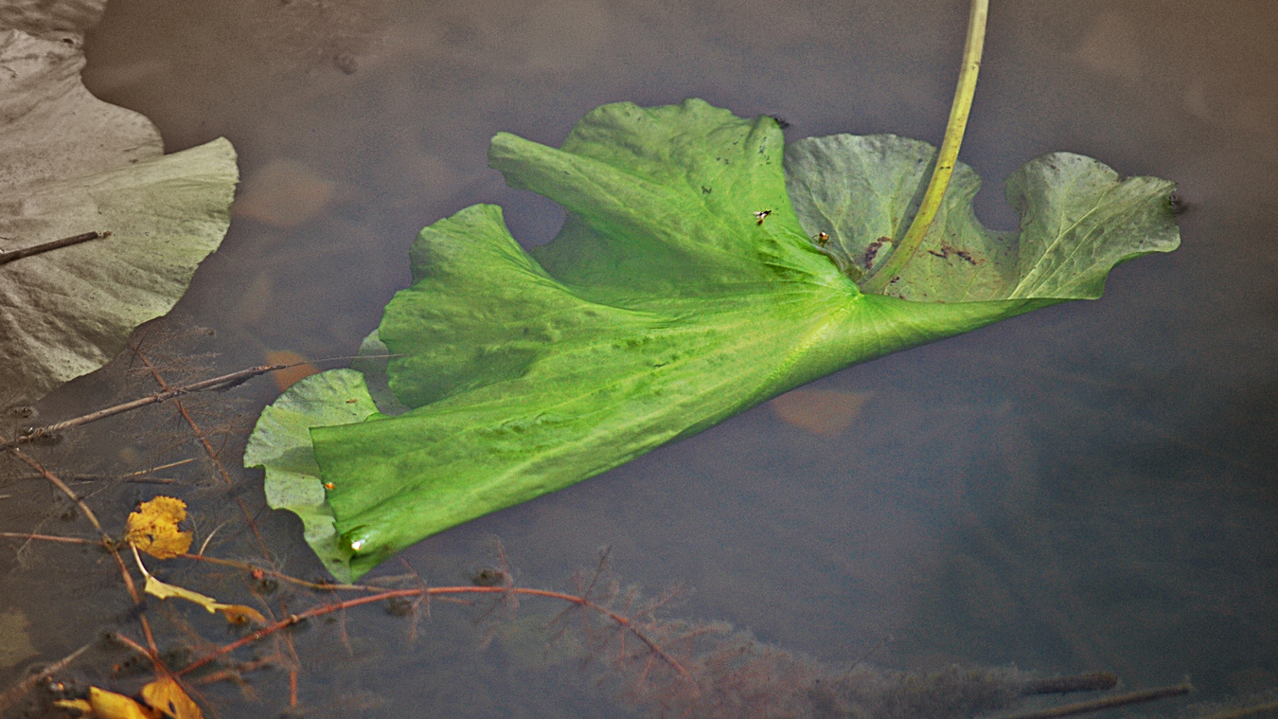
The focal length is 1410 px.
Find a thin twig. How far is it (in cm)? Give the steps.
Position in the image: (456, 589)
Endpoints: (177, 672), (635, 621)
Apparent size = sqrt((635 - 177)^2 + (672 - 621)^2) = 461 px
Actual size: about 15.1 cm
Depth = focal length * actual size / apparent size = 1410 * 15.1 / 461 = 46.2 cm
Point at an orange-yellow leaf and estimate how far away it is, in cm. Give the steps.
Position in the image: (200, 601)
Endpoints: (145, 582), (266, 621)
Apparent size = sqrt((266 - 145)^2 + (621 - 582)^2) = 127 px
Actual size: about 4.2 cm
Depth = focal length * actual size / apparent size = 1410 * 4.2 / 127 = 46.6 cm
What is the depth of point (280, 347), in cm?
53.8
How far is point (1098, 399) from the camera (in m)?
0.509
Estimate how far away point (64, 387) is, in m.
0.530
